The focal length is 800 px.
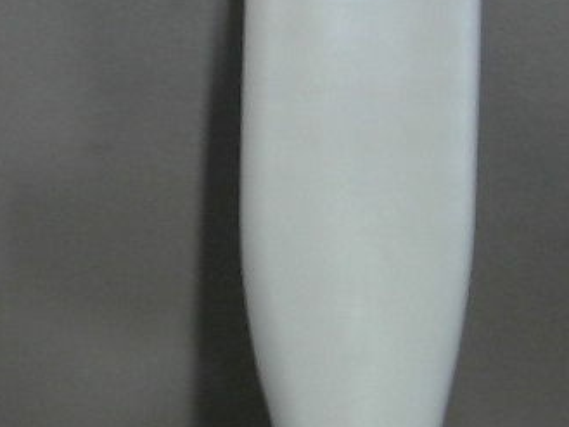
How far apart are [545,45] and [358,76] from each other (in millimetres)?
121

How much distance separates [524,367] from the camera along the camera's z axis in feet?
0.779

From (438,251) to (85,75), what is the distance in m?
0.133

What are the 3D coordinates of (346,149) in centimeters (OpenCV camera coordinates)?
(1.0, -1.1, 13.1)

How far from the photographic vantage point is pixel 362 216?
0.131 m

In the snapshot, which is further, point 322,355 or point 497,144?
point 497,144

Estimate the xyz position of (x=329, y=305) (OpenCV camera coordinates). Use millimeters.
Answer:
(7, 15, 131)

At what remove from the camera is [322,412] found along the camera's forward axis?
0.131 meters

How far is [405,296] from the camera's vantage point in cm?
13.2

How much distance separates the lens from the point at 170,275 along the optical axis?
23.3 centimetres

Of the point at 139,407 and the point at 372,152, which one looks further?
the point at 139,407

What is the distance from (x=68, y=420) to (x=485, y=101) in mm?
152

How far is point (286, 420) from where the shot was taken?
13.4cm

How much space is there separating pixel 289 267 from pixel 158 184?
0.348ft

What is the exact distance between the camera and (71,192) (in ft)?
0.756

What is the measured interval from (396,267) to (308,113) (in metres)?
0.029

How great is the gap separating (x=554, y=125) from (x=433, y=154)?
11.3 centimetres

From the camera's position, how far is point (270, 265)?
0.441ft

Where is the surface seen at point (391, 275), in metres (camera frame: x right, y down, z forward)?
(0.017, 0.010, 0.131)

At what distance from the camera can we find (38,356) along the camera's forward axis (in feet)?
0.768

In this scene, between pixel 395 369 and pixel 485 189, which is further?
pixel 485 189
